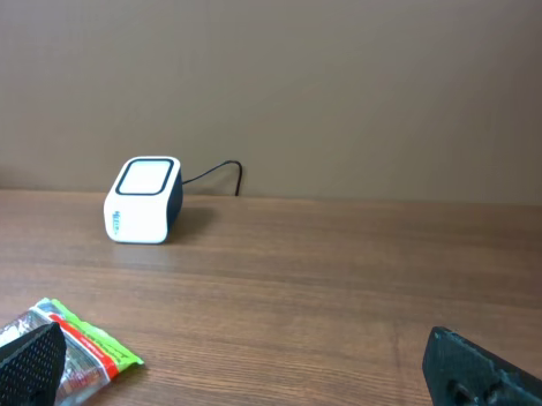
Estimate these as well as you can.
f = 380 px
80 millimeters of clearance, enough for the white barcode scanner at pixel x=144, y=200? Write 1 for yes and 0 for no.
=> 0
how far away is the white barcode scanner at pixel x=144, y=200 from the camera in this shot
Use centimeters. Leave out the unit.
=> 49.7
